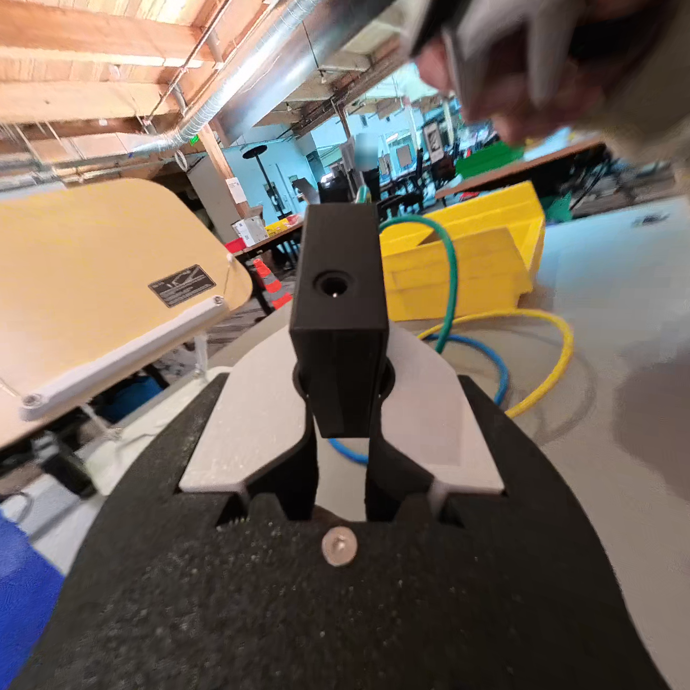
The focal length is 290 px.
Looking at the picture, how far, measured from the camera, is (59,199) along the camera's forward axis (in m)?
0.34

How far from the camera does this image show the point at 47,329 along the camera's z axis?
0.29 metres

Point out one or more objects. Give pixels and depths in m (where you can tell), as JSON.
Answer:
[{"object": "grey table", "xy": [616, 298], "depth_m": 0.287}, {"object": "green ethernet cord", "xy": [454, 276]}, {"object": "black switch", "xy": [337, 298], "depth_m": 0.072}]

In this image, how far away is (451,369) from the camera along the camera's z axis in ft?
0.31

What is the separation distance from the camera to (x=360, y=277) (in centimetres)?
7.5

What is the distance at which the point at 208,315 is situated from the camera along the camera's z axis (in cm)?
35.8

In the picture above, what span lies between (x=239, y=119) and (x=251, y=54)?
4.773 feet

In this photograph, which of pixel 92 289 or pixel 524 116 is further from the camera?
pixel 92 289

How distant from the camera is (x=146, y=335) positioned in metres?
0.31

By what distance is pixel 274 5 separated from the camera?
3.18m

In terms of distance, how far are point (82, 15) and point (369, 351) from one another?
5.35 metres

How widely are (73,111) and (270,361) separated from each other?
6.15 m

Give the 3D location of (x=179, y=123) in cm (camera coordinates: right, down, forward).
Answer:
(-276.7, -370.6, 485.0)

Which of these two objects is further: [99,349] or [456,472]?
[99,349]

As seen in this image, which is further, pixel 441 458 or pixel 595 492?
pixel 595 492

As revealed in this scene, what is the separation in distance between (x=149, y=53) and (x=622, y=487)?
5554mm

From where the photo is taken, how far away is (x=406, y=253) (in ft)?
1.15

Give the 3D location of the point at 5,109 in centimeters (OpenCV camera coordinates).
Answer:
(-406.2, -281.5, 346.4)
